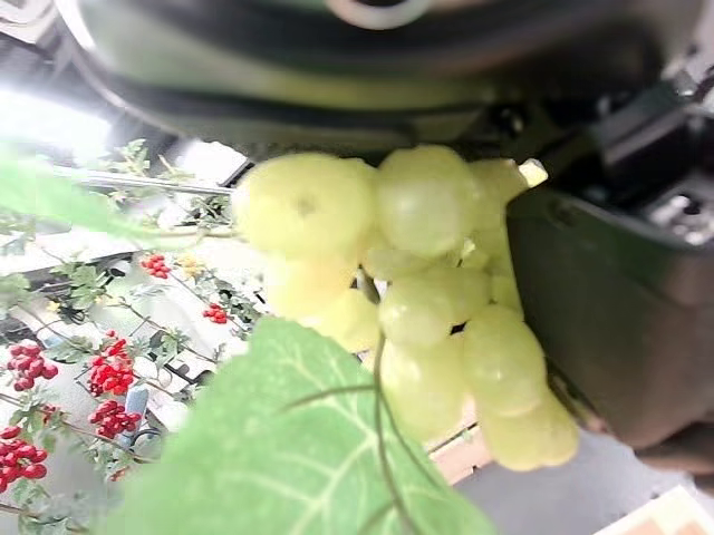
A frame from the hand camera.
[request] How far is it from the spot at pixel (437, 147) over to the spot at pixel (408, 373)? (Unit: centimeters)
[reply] 5.0 cm
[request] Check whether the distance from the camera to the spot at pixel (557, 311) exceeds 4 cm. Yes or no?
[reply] Yes
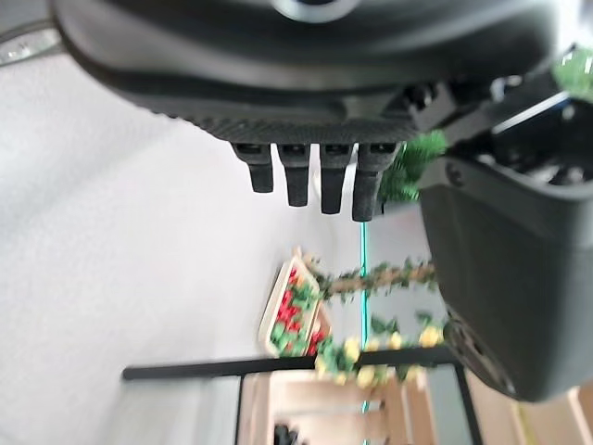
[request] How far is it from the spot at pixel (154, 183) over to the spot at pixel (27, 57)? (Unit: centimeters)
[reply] 33.3 cm
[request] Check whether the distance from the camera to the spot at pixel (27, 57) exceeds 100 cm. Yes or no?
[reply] No
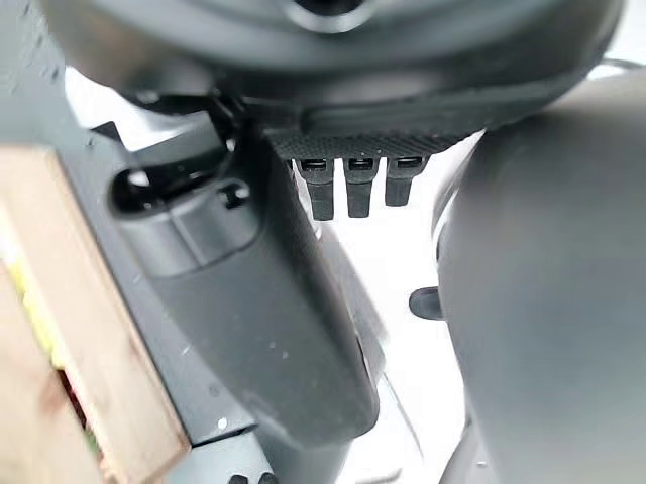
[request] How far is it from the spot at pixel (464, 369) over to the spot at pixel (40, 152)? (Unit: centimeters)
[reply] 43.9 cm
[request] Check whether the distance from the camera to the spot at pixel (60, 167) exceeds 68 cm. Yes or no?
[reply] No
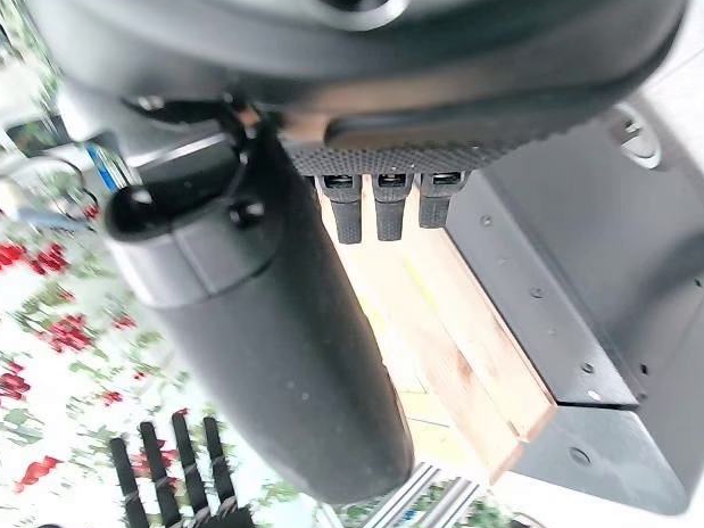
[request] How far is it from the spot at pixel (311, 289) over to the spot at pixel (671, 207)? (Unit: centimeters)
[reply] 60.9 cm
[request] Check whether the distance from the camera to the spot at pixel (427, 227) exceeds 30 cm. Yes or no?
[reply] No
